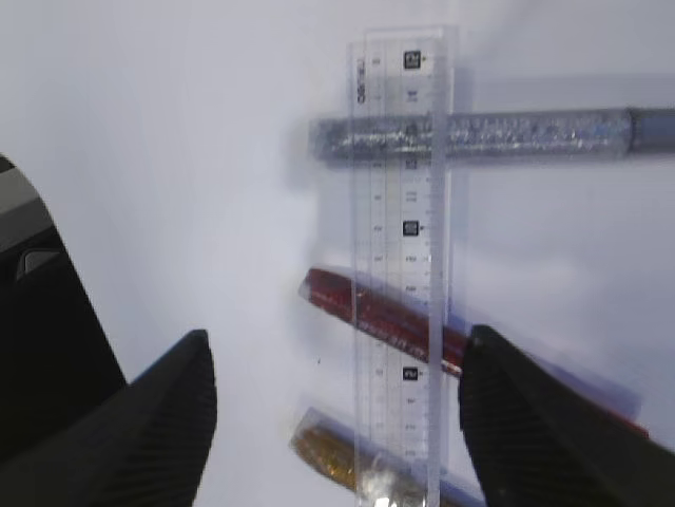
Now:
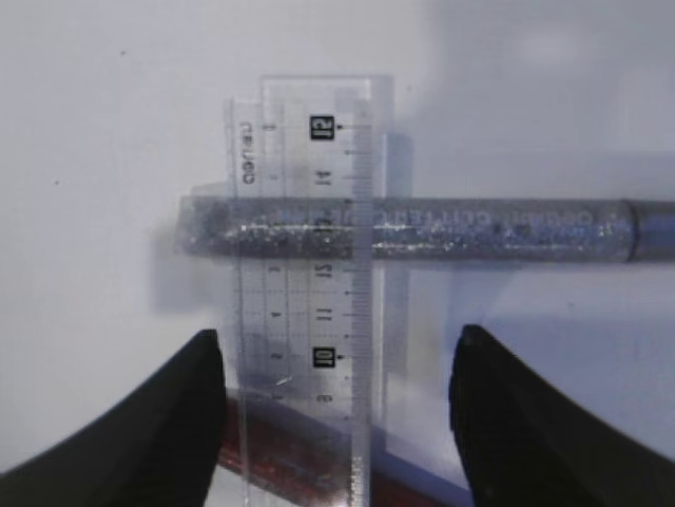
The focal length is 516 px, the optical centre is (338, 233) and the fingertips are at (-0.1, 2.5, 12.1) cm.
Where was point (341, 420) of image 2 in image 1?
[422, 274]
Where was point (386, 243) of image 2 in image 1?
[455, 144]
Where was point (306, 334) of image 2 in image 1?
[398, 211]
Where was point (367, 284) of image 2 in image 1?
[442, 174]
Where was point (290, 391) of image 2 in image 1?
[387, 253]
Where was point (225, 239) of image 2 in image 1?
[343, 145]
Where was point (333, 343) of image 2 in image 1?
[417, 217]
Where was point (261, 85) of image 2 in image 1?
[365, 37]
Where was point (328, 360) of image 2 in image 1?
[413, 230]
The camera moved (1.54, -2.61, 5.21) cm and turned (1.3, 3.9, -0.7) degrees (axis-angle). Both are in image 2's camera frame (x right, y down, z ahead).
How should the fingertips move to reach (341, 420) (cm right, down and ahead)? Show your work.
Same point in image 1: (422, 274)
Lens distortion: small
Without the rotation = (422, 274) rotated by (-1.3, -3.9, 0.7) degrees = (386, 286)
Shift in y = 286 − 420 = -134 px
Pixels from centre = 286 − 233 = 53 px
Depth = (focal length × move down − pixels from centre × move ahead) ÷ shift = (516 × (-2.61) − 53 × 5.21) ÷ (-134) = (-1346.76 − 276.13) ÷ (-134) = -1622.89 ÷ (-134) = 12.1 cm
Right of the camera = (x − centre x) × depth ÷ focal length = (341 − 338) × 12.1 ÷ 516 = 0.1 cm
Down from the camera = (y − centre y) × depth ÷ focal length = (420 − 233) × 12.1 ÷ 516 = 4.4 cm
From the fingertips = (right, down, depth) − fingertips = (0.1, 4.4, 12.1) − (-0.1, 2.5, 12.1) = (0.2, 1.9, 0.0) cm
Would closing now pinch that exact spot? maybe
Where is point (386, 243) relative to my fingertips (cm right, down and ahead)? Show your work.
Same point in image 1: (455, 144)
Lens distortion: small
Without the rotation = (455, 144) rotated by (-1.3, -3.9, 0.7) degrees = (419, 158)
Shift in y = 158 − 243 = -85 px
Pixels from centre = 158 − 233 = -75 px
Depth = (focal length × move down − pixels from centre × move ahead) ÷ shift = (516 × (-2.61) − (-75) × 5.21) ÷ (-85) = (-1346.76 − (-390.75)) ÷ (-85) = -956.01 ÷ (-85) = 11.2 cm
Right of the camera = (x − centre x) × depth ÷ focal length = (386 − 338) × 11.2 ÷ 516 = 1.0 cm
Down from the camera = (y − centre y) × depth ÷ focal length = (243 − 233) × 11.2 ÷ 516 = 0.2 cm
From the fingertips = (right, down, depth) − fingertips = (1.0, 0.2, 11.2) − (-0.1, 2.5, 12.1) = (1.1, -2.3, -0.9) cm
Would closing now pinch that exact spot? no
